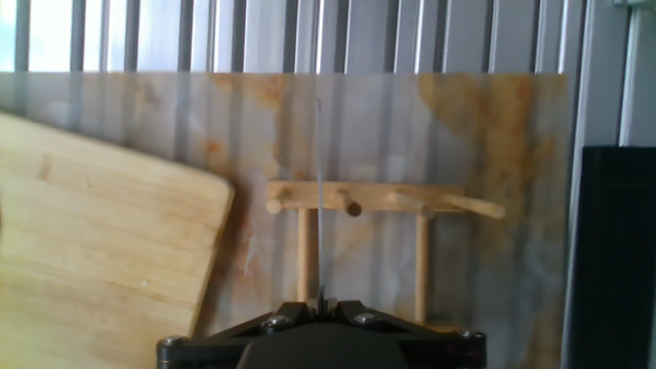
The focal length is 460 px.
Question: What's the range from the camera to the spot at (554, 152)?
Answer: roughly 15.1 inches

Question: Quick one: depth of the spot at (139, 105)?
Answer: roughly 14.0 inches

Question: Say how far the spot at (554, 152) is from the spot at (509, 296).
Answer: roughly 4.9 inches

Question: What's the distance from my viewpoint to the spot at (242, 171)?
Answer: roughly 14.3 inches

